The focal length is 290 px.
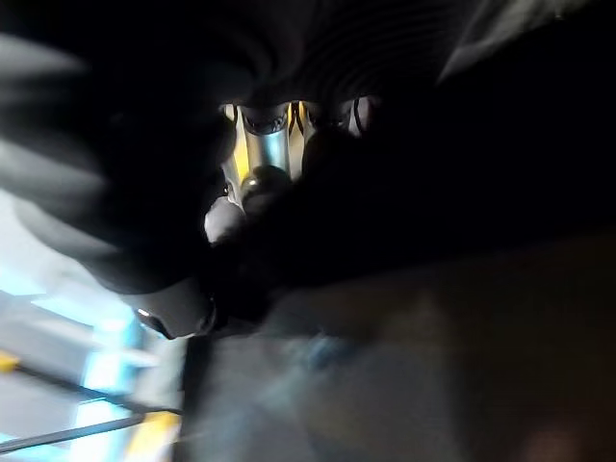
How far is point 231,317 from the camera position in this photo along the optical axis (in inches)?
5.21

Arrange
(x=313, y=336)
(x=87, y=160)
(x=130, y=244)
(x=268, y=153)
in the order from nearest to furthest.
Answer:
(x=87, y=160) < (x=130, y=244) < (x=313, y=336) < (x=268, y=153)

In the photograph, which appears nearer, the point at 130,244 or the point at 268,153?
the point at 130,244

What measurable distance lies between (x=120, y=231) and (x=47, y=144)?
2.8cm

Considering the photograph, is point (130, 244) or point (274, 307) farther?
point (274, 307)

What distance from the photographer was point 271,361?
0.381ft

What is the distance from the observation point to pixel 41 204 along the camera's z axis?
0.068 meters

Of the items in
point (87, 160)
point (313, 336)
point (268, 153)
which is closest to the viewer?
point (87, 160)

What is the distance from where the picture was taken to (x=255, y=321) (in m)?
0.129

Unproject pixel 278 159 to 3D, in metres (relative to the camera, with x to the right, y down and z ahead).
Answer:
(-0.010, -0.042, 0.147)

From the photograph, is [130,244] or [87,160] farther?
[130,244]

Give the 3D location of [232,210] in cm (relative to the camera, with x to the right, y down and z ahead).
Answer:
(-3.4, -1.6, 14.8)

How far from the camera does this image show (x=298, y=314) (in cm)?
11.6

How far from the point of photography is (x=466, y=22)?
87mm

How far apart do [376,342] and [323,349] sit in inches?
0.78

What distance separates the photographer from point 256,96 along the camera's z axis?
0.109 metres

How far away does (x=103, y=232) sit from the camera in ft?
0.255

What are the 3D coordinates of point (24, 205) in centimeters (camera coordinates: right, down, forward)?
(-6.7, -0.9, 7.0)

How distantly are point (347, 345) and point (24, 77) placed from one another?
0.338ft

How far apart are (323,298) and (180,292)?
54 millimetres

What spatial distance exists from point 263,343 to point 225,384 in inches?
0.89

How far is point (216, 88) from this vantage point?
63mm
